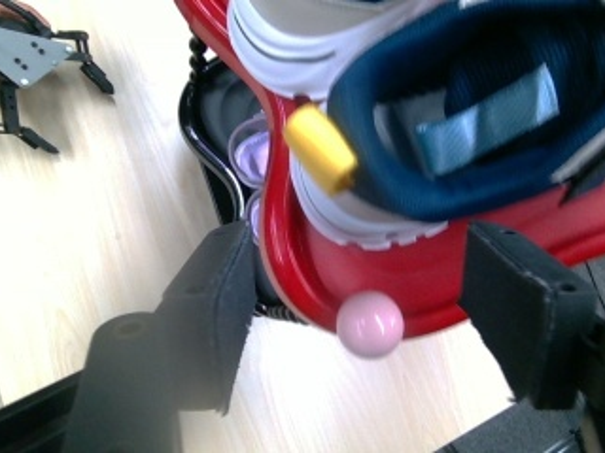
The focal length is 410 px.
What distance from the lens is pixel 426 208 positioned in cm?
14.6

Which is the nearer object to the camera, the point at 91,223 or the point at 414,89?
the point at 414,89

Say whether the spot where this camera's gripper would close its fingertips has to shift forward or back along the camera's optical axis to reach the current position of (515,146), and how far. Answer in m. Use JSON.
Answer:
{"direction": "forward", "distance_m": 0.038}

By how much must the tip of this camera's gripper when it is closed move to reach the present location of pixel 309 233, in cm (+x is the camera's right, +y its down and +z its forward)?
(-1.1, -0.3, 10.9)

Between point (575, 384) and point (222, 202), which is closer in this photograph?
point (575, 384)

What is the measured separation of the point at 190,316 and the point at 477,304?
6.4cm

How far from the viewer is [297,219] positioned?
221mm

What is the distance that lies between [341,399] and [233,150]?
1.093 feet

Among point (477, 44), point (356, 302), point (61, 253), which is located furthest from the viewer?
point (61, 253)

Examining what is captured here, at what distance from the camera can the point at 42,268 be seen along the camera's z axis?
46.6 centimetres

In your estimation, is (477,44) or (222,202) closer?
(477,44)

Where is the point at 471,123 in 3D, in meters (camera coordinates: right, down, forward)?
(0.061, -0.037, 0.146)

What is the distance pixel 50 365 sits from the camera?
1.485 feet

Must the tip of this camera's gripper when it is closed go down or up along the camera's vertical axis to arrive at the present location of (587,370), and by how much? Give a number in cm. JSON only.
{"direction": "down", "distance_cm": 1.8}

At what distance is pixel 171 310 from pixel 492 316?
0.214 feet

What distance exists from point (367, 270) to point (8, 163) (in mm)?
458

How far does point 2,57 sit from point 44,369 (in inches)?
12.33

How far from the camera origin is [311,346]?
0.517 m

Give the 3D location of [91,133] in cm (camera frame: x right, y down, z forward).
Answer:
(-25.1, -11.2, 50.1)

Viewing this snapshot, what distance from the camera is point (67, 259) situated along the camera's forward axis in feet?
1.552

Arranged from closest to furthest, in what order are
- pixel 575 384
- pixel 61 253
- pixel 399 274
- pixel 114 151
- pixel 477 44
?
1. pixel 575 384
2. pixel 477 44
3. pixel 399 274
4. pixel 61 253
5. pixel 114 151

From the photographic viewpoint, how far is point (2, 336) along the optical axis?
0.447m

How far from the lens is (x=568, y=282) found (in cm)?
6.9

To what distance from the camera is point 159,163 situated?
0.513 metres

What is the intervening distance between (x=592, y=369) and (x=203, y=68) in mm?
415

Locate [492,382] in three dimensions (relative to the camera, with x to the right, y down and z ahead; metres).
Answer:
(0.267, 0.219, 0.563)

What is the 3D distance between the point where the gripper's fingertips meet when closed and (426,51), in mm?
80
